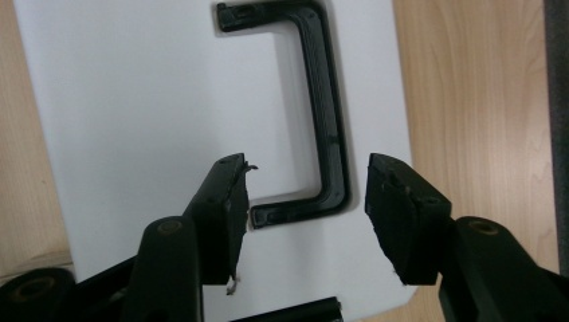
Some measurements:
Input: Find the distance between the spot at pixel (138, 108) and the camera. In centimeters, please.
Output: 13.5 centimeters
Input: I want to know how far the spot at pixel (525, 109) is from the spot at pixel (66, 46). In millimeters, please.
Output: 421 millimeters
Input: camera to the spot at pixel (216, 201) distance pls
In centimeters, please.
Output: 7.2 centimeters
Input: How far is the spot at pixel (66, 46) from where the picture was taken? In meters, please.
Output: 0.128 meters
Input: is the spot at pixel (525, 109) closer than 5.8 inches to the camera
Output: no
